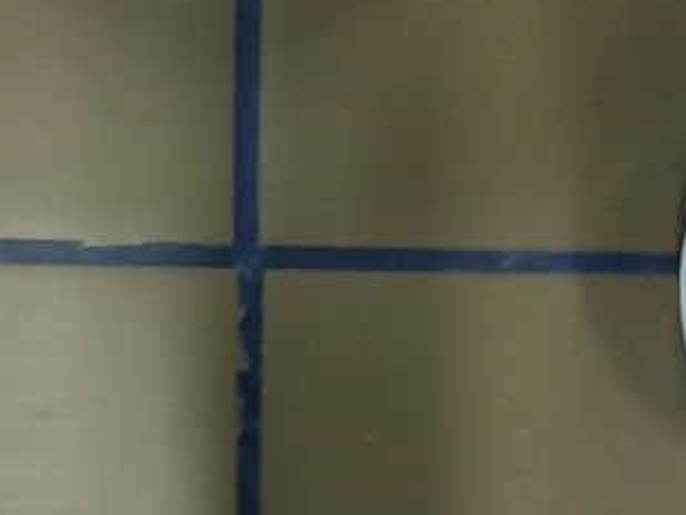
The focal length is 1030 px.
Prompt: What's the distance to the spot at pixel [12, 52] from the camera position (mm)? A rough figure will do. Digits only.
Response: 389

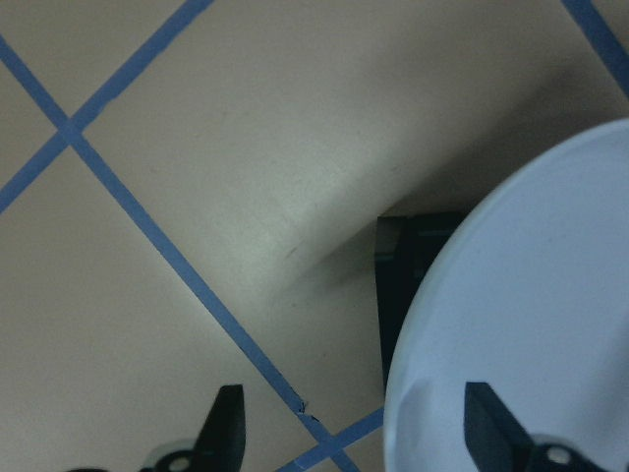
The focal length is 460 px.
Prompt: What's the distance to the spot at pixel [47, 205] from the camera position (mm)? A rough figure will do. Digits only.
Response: 262

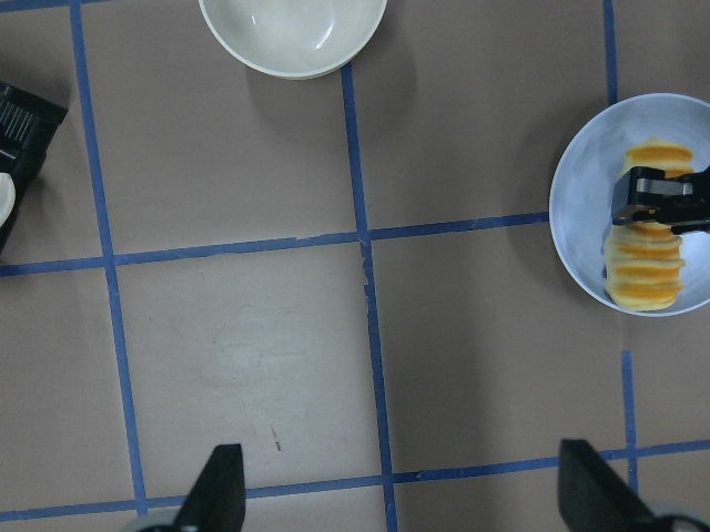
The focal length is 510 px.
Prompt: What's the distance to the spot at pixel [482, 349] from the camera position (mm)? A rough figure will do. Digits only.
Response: 496

